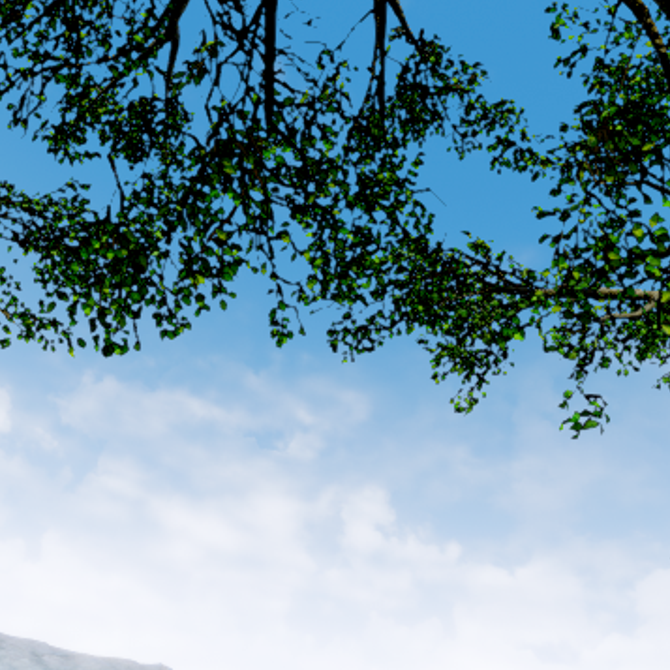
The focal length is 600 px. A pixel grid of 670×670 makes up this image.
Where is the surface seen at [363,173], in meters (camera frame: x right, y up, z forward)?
(0.80, 4.84, 19.37)

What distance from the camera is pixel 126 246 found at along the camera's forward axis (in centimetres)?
1019

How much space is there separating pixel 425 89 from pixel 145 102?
1028 centimetres

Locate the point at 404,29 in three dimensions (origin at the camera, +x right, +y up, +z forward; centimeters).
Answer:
(183, 824, 1772)

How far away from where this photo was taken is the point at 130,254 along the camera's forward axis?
978 cm

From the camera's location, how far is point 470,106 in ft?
67.9

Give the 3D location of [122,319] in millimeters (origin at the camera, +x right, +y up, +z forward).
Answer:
(-3772, 202, 10518)

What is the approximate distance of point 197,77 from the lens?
1017 centimetres

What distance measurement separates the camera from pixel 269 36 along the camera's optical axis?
8.75 m

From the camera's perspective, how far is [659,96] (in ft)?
32.7

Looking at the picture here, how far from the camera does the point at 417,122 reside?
21820 mm

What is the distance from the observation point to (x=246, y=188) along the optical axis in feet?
32.7

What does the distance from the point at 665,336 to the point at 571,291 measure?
41.6 ft

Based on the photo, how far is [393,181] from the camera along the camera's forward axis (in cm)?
1972
